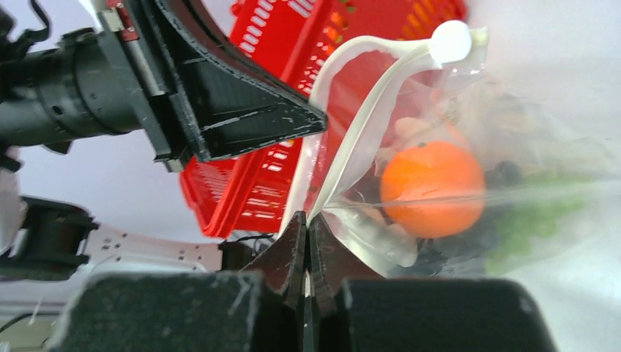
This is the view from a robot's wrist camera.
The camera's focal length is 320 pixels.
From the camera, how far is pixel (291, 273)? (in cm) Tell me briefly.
In camera coordinates, pixel (291, 273) has a depth of 7.7 centimetres.
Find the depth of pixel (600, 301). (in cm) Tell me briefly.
The camera sees pixel (600, 301) at a depth of 23.9 centimetres.
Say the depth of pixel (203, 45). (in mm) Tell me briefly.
Along the camera's viewing axis, pixel (203, 45) is 169 millimetres out.
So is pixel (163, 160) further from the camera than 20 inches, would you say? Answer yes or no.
No.
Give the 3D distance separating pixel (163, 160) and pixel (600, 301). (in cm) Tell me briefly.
Measured point to point, pixel (163, 160) and pixel (600, 301) are 33.0 centimetres apart.
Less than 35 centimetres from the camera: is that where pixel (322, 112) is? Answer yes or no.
Yes.
